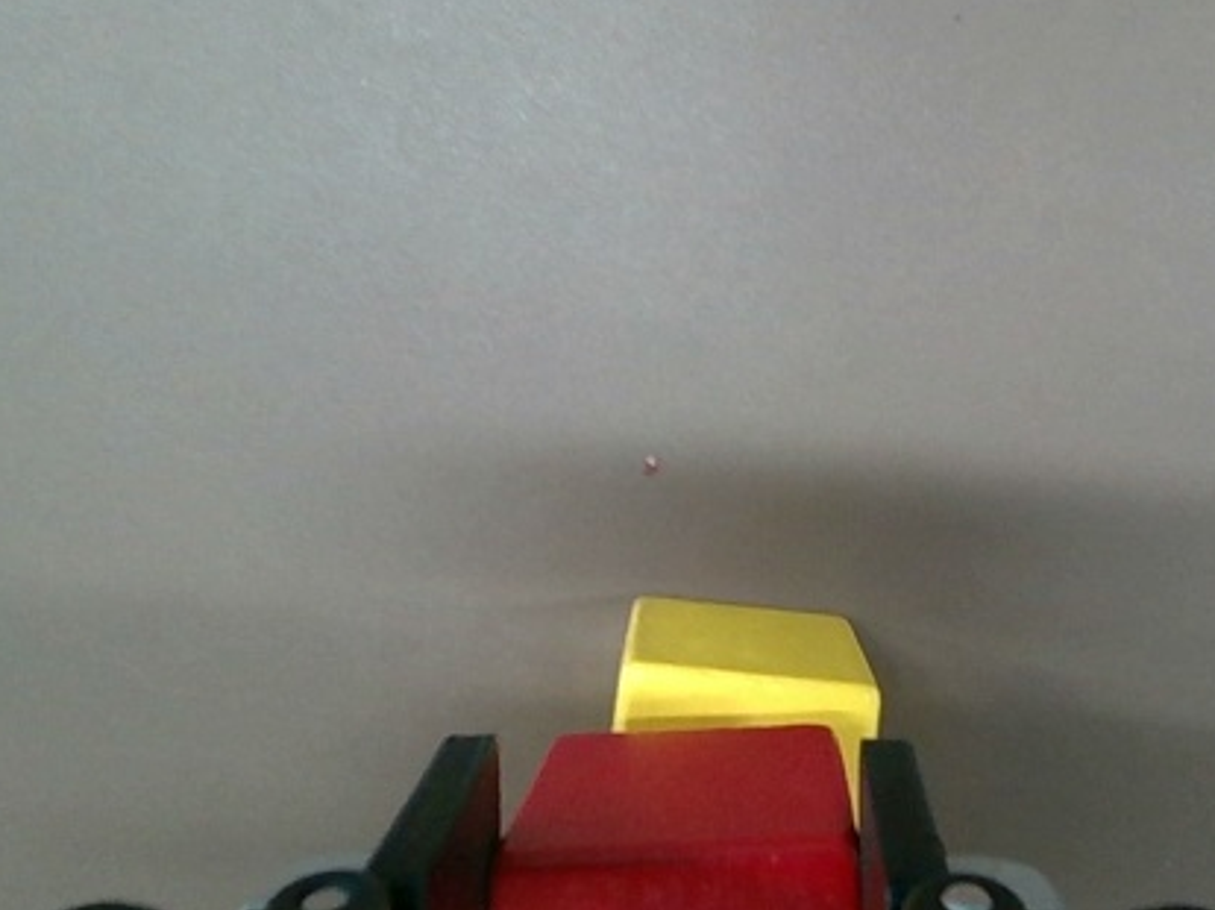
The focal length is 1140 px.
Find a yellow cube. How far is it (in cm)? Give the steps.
Location: (708, 664)
Endpoints: (626, 644), (877, 715)
Size in the image = sqrt((877 - 626)^2 + (715 - 644)^2) = 261 px
Actual size ≈ 5.1 cm
Depth = focal length * actual size / size in the image = 1140 * 5.1 / 261 = 22.3 cm
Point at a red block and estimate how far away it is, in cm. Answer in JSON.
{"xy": [673, 908], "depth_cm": 15.1}
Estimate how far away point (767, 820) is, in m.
0.159
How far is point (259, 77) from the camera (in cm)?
24.6
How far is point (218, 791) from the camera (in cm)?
25.8
